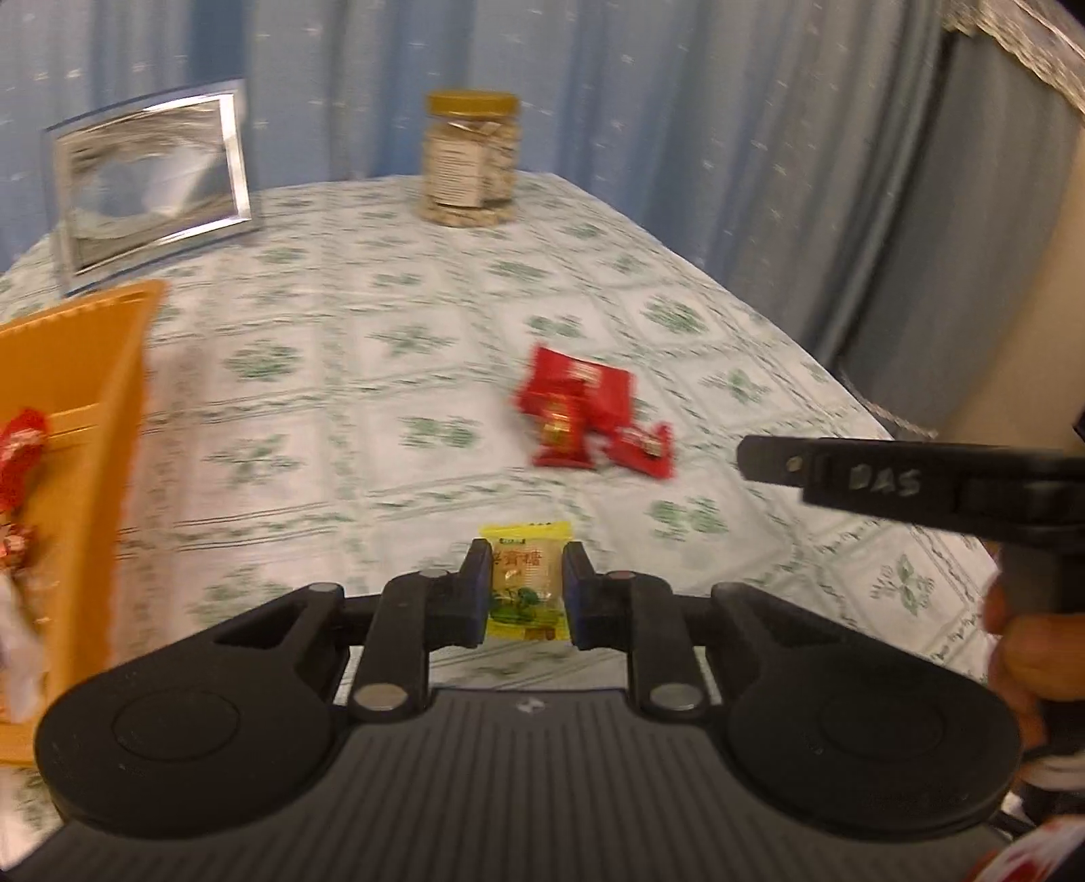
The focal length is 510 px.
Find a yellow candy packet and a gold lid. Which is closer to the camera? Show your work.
Yellow candy packet: pixel (527, 589), depth ≈ 13.2 cm
Gold lid: pixel (472, 104), depth ≈ 40.2 cm
Comparison: 13.2 < 40.2
Closer to the camera: yellow candy packet
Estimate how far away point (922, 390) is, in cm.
95.2
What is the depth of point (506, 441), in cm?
25.8
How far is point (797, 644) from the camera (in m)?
0.07
